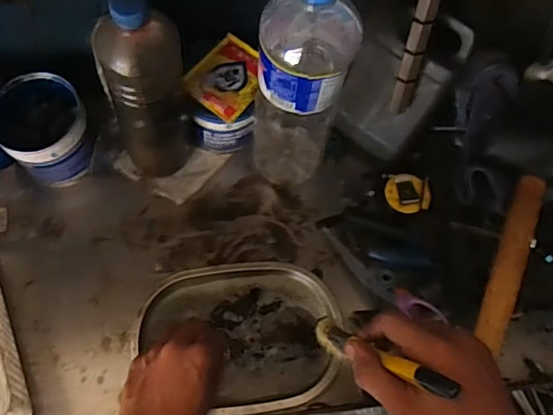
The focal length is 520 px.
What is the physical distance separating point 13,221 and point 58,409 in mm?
226

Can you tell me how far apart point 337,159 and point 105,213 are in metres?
0.299

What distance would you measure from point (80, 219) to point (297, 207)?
267 mm

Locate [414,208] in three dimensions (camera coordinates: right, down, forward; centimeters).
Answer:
(16.4, 0.1, 62.8)

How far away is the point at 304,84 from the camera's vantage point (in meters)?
0.447

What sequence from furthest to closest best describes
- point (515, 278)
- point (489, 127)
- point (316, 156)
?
point (316, 156), point (489, 127), point (515, 278)

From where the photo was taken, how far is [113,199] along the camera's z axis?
0.644 meters

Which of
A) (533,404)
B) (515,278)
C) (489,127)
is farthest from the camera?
(533,404)

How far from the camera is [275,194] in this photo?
65.7 centimetres

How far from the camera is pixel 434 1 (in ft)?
1.570

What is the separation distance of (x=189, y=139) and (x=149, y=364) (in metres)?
0.268

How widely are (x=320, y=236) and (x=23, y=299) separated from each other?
0.352 meters

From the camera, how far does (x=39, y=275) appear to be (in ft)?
1.975

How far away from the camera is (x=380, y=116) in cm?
62.2

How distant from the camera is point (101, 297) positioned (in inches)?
23.35

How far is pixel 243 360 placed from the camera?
1.839 ft

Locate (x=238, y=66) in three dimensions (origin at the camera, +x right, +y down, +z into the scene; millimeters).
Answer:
(-44, -163, 602)

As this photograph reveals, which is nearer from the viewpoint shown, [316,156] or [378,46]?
[378,46]

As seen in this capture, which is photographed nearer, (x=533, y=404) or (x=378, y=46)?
(x=378, y=46)

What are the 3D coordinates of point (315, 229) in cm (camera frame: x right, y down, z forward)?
(4.7, 2.7, 64.4)

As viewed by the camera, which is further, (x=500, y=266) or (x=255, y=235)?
(x=255, y=235)

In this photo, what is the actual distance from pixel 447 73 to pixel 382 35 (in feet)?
0.266

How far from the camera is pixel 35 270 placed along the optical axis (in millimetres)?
604
